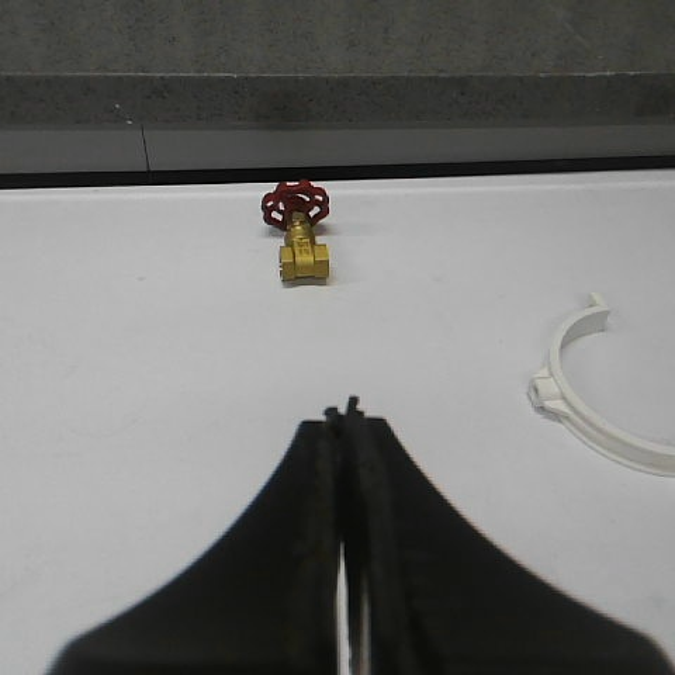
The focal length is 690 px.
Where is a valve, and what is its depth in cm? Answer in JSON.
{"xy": [296, 204], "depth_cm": 51.5}
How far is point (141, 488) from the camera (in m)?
0.369
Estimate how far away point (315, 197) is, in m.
0.517
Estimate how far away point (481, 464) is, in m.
0.392
